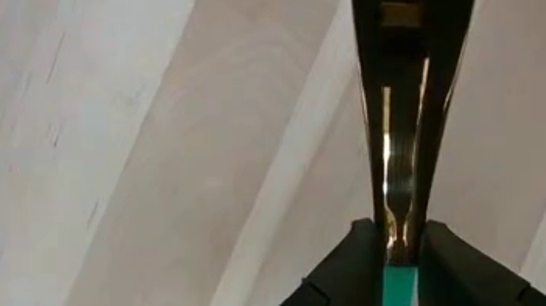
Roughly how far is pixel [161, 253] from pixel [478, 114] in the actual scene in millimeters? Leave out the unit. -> 122
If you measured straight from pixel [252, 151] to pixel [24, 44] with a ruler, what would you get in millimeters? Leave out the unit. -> 91
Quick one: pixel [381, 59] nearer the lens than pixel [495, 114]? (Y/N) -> Y
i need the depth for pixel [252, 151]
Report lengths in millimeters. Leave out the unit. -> 180
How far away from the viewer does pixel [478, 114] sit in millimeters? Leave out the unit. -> 169
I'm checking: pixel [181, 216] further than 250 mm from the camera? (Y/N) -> N
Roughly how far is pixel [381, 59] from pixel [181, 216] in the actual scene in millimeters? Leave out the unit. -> 118
